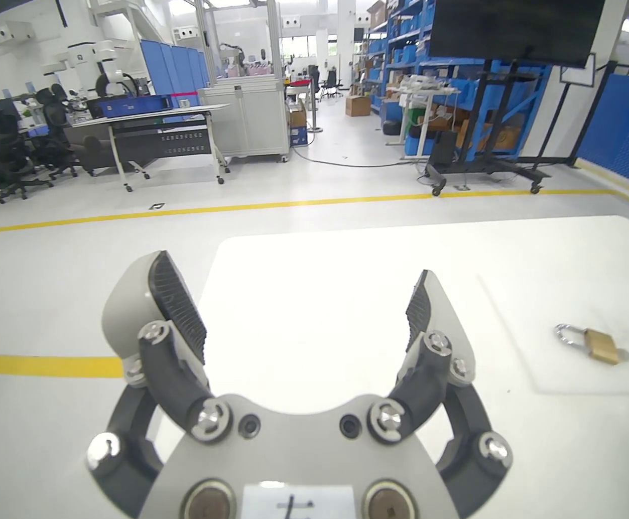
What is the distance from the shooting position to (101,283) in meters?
1.446

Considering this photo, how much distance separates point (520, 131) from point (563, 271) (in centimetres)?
316.2

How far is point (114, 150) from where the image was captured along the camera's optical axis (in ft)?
7.857

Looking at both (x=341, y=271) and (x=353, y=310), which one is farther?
(x=341, y=271)

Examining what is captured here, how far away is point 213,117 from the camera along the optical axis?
274.9 centimetres

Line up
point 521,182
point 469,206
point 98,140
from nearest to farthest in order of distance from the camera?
1. point 469,206
2. point 521,182
3. point 98,140

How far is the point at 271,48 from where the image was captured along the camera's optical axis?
252.0 centimetres

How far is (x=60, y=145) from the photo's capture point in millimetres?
3009

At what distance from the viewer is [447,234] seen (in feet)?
1.644

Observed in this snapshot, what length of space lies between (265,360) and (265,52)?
139.81 inches

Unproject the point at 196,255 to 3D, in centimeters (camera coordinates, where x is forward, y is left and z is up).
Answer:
(164.1, 82.6, 2.7)

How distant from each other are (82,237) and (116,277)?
820mm

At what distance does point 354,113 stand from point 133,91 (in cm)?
471.2

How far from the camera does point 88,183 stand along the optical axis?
2.852 meters

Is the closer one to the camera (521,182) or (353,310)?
(353,310)

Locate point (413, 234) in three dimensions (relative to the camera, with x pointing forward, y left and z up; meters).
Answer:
(0.504, -0.206, 0.052)

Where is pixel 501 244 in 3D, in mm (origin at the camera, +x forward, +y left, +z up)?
(471, -368, 29)

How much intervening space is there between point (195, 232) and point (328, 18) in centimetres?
742.7

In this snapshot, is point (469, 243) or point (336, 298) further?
point (469, 243)

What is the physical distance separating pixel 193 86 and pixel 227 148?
213.23 inches

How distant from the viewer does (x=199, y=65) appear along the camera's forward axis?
6490 mm

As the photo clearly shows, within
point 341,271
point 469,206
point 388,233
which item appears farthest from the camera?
point 469,206

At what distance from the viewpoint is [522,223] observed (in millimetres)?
530
